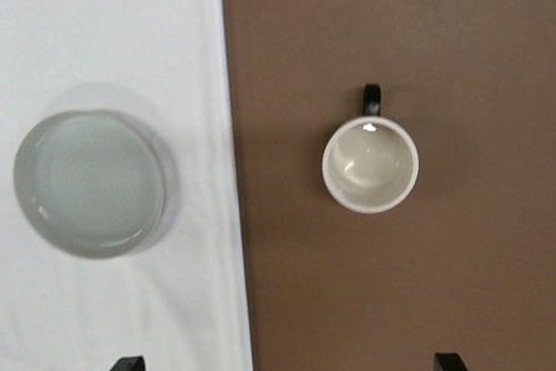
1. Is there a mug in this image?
Yes.
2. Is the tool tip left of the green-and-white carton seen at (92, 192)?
I can't see the green-and-white carton here.
